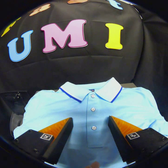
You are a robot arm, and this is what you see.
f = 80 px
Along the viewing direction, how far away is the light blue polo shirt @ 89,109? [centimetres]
16.3
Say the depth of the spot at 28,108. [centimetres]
18.2
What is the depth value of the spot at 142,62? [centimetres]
58.0
